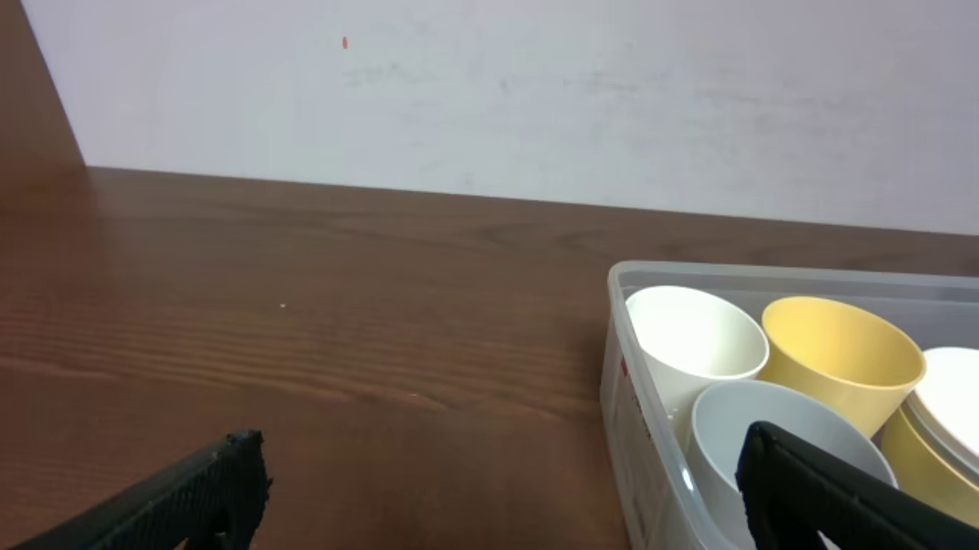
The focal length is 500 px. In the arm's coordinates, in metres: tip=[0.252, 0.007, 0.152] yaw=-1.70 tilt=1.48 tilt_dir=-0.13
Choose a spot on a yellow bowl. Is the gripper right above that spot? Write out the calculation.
Yellow bowl: pixel (845, 359)
Where the gripper would land: below the picture
Error right in the picture ≈ 0.212 m
Error up in the picture ≈ 0.156 m
Picture right, in the arm's axes = (cos(yaw), sin(yaw)) = (cos(-1.70), sin(-1.70)) = (-0.129, -0.992)
Picture up, in the arm's axes = (-sin(yaw), cos(yaw)) = (0.992, -0.129)
Move = error right * picture right + error up * picture up = 0.212 * (-0.129, -0.992) + 0.156 * (0.992, -0.129) = (0.127, -0.230) m
Target = tip + move = (0.252, 0.007) + (0.127, -0.230) = (0.379, -0.223) m
Distance to move = sqrt(0.127^2 + (-0.230)^2) = 0.263 m
Lined up (within 0.02 m)? 0.263 >= 0.02, so no
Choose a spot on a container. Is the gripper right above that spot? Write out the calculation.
Container: pixel (926, 303)
Where the gripper would land: below the picture
Error right in the picture ≈ 0.277 m
Error up in the picture ≈ 0.191 m
Picture right, in the arm's axes = (cos(yaw), sin(yaw)) = (cos(-1.70), sin(-1.70)) = (-0.129, -0.992)
Picture up, in the arm's axes = (-sin(yaw), cos(yaw)) = (0.992, -0.129)
Move = error right * picture right + error up * picture up = 0.277 * (-0.129, -0.992) + 0.191 * (0.992, -0.129) = (0.154, -0.299) m
Target = tip + move = (0.252, 0.007) + (0.154, -0.299) = (0.406, -0.292) m
Distance to move = sqrt(0.154^2 + (-0.299)^2) = 0.336 m
Lined up (within 0.02 m)? 0.336 >= 0.02, so no
